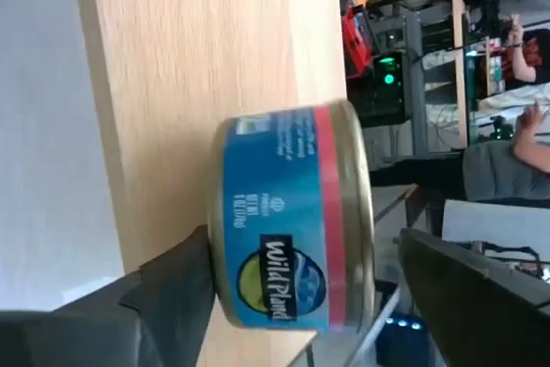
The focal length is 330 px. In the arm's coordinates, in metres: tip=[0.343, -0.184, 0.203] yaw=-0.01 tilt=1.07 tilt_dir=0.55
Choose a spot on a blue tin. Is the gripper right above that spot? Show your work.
Blue tin: pixel (291, 213)
Going straight down, the gripper lands at: (45, 232)
Error right in the picture ≈ -0.022 m (measured parallel to the ground, though from here the point appears right of the landing spot)
Error up in the picture ≈ 0.009 m
Picture right, in the arm's axes = (cos(yaw), sin(yaw)) = (cos(-0.01), sin(-0.01)) = (1.000, -0.010)
Picture up, in the arm's axes = (-sin(yaw), cos(yaw)) = (0.010, 1.000)
Move = error right × picture right + error up × picture up = -0.022 × (1.000, -0.010) + 0.009 × (0.010, 1.000) = (-0.022, 0.009) m
Target = tip + move = (0.343, -0.184) + (-0.022, 0.009) = (0.321, -0.175) m
Length of the move = √((-0.022)² + 0.009²) = 0.024 m
Lined up (within 0.02 m)? 0.024 ≥ 0.02, so no
